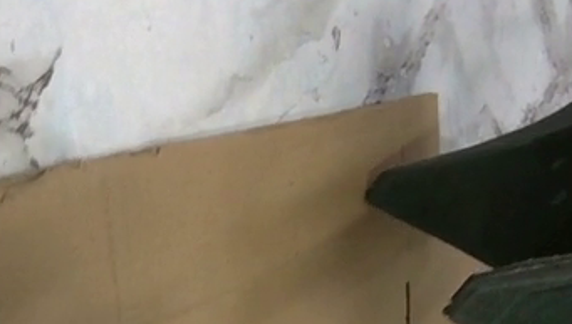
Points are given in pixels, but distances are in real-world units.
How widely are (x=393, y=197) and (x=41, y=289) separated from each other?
0.159 m

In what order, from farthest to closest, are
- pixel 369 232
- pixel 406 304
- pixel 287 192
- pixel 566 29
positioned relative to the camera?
pixel 566 29 → pixel 406 304 → pixel 369 232 → pixel 287 192

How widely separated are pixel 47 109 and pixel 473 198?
182 millimetres

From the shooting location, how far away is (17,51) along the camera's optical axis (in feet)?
0.531

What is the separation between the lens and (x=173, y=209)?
204 millimetres

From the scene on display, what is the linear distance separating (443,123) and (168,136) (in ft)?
0.630

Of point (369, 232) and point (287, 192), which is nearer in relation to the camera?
point (287, 192)

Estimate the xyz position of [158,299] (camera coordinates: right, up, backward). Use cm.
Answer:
(-3.6, -3.8, -19.9)

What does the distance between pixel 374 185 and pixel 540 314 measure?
0.092 meters

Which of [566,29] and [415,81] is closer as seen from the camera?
[415,81]

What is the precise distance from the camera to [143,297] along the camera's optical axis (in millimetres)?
194

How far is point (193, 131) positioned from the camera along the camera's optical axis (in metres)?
0.214

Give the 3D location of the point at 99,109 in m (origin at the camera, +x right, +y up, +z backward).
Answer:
(-0.047, 0.013, -0.183)

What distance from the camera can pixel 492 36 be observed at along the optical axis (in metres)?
0.414

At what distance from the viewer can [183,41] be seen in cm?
21.0

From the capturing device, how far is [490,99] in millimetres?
418

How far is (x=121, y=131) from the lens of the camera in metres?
0.189

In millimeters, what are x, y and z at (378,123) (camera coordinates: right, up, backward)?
(35, 14, -307)

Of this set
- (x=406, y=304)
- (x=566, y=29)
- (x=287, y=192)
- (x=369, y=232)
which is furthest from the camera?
(x=566, y=29)

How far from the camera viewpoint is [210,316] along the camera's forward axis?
21.7 cm

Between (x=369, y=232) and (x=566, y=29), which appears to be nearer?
(x=369, y=232)

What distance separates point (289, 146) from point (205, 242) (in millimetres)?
51

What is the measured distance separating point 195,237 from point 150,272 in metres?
0.020
